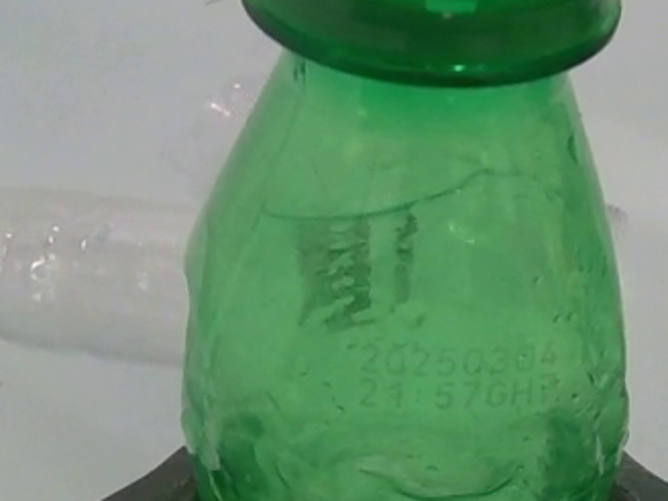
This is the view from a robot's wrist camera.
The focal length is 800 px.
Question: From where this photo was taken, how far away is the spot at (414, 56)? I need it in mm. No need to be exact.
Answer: Approximately 73mm.

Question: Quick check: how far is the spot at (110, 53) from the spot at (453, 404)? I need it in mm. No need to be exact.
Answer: Approximately 500mm.

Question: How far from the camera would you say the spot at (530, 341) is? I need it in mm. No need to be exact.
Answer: Approximately 82mm.

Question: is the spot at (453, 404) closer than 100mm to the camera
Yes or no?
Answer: Yes.

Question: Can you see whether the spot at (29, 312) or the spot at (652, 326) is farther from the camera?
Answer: The spot at (29, 312).

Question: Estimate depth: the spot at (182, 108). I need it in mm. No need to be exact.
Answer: Approximately 486mm.

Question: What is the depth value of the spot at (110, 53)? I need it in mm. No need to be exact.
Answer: Approximately 537mm.

